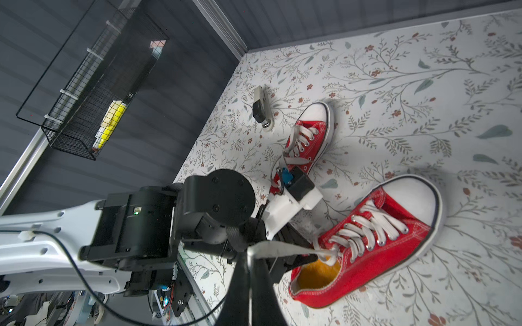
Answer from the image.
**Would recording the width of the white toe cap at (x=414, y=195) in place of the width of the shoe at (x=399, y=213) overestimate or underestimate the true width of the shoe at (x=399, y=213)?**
Underestimate

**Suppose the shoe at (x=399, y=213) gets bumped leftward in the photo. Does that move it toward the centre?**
Yes

